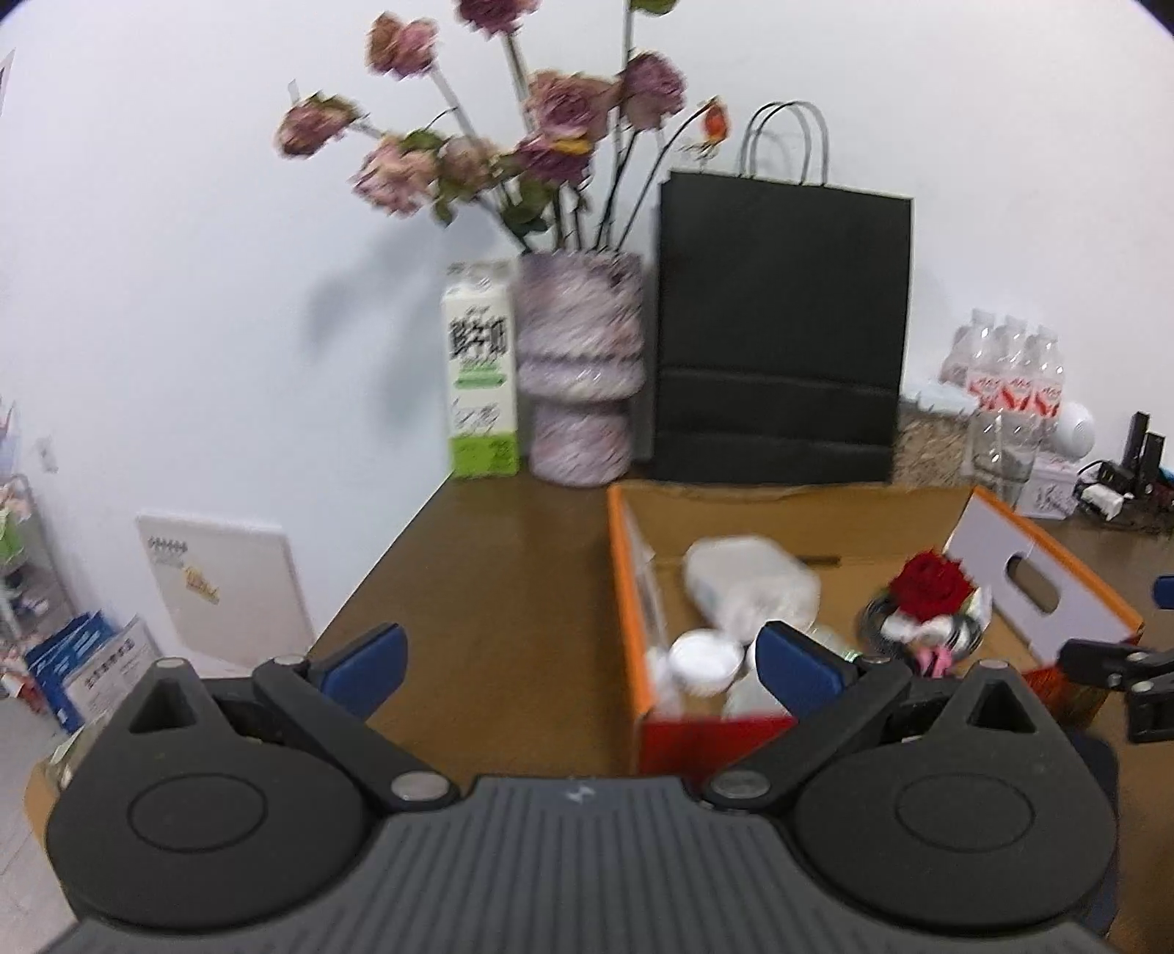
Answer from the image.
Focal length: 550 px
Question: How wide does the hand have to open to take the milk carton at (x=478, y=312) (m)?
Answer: 0.071 metres

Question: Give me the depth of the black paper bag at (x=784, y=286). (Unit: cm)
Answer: 48.2 centimetres

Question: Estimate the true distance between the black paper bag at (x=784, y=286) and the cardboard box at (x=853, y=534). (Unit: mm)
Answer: 246 millimetres

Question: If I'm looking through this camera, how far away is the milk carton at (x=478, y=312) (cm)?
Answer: 54.2 centimetres

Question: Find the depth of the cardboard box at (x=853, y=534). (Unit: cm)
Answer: 41.6 centimetres

